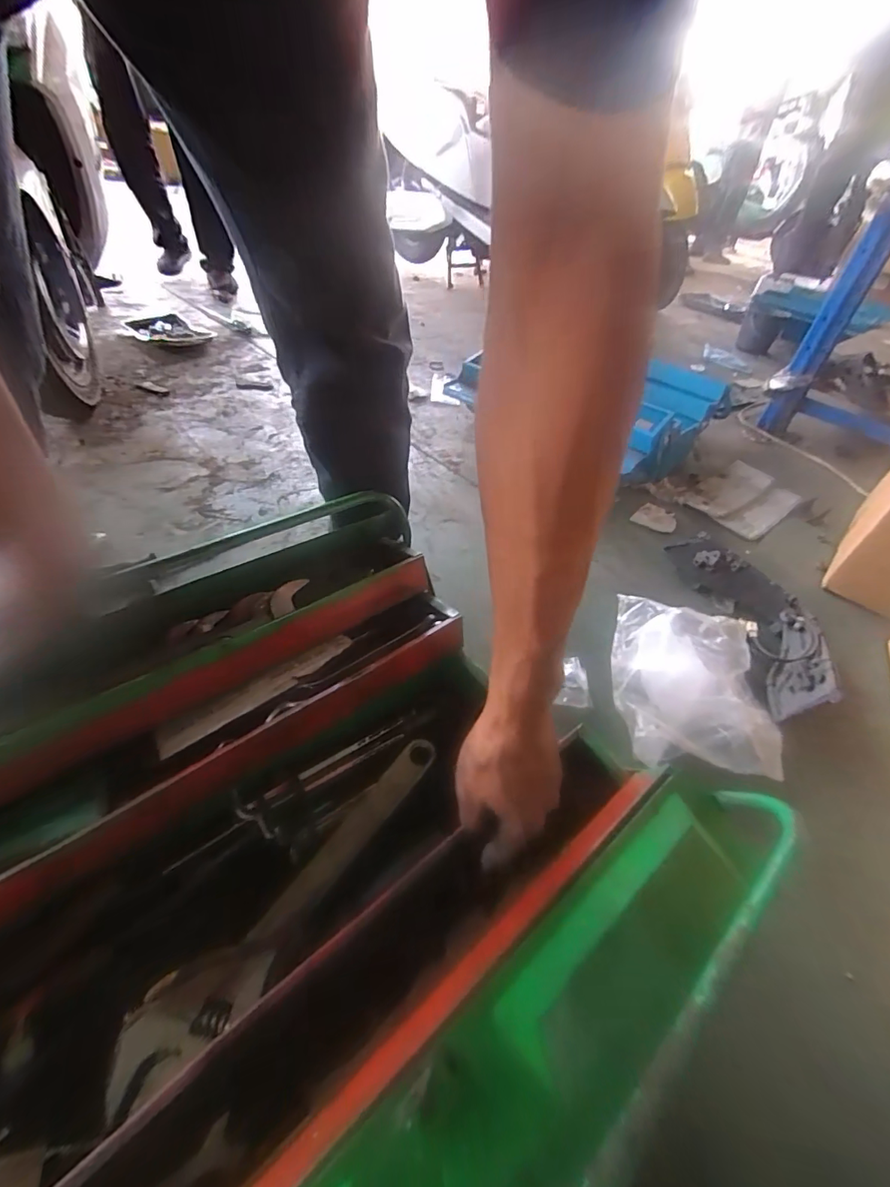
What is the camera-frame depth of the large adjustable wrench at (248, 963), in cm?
44.6
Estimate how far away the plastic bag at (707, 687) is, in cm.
70.2
